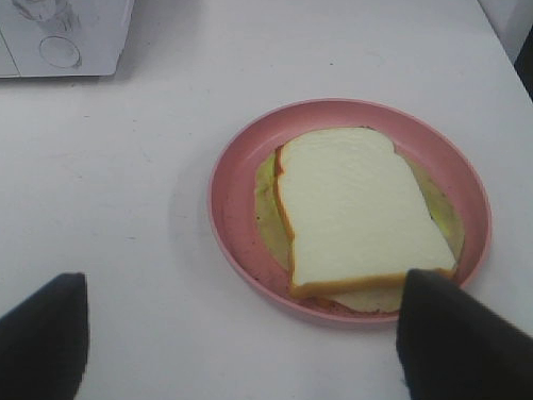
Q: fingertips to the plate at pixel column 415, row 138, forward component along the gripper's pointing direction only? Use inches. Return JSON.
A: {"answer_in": 12.9}
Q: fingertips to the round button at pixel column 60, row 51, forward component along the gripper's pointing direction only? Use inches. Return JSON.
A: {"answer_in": 16.1}
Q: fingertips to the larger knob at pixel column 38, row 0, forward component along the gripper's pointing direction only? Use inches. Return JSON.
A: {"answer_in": 14.3}
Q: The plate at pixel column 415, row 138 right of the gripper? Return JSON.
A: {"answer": true}
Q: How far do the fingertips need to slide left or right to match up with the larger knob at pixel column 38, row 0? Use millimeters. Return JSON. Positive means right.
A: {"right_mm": -160}
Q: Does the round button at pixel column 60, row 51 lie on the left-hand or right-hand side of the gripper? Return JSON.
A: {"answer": "left"}
